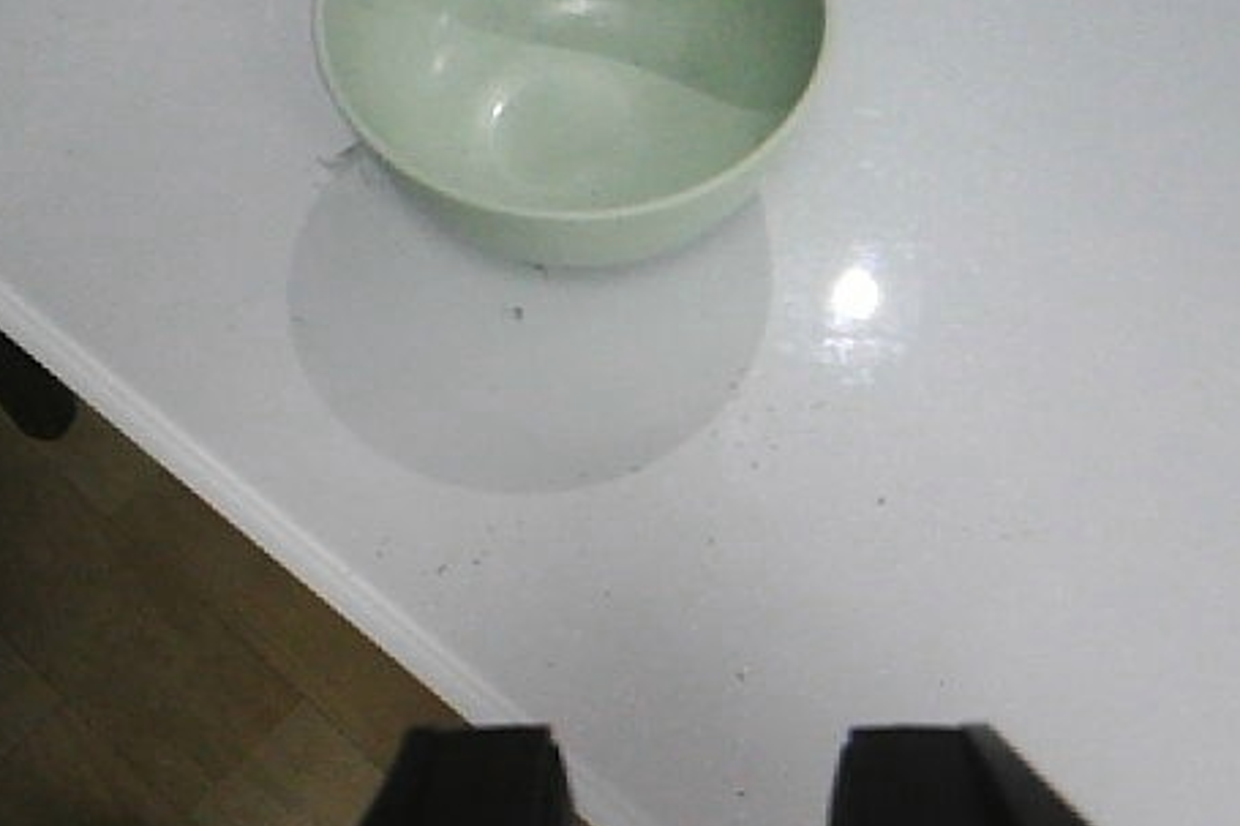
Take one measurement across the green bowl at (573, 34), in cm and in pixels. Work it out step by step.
True span ≈ 12.7 cm
Edge pixels: (320, 54), (818, 54)
Apparent span = 818 − 320 = 498 px
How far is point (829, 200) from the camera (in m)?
0.396
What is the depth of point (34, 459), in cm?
122.6
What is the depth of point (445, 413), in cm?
36.4
